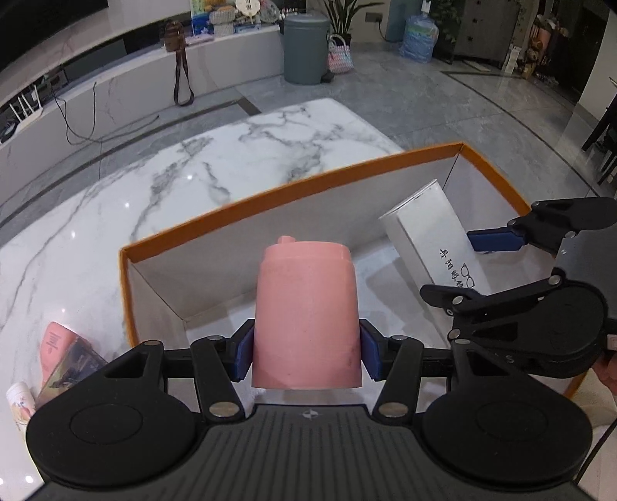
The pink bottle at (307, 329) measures 4.7 centimetres across.
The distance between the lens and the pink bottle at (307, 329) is 11.8 centimetres.
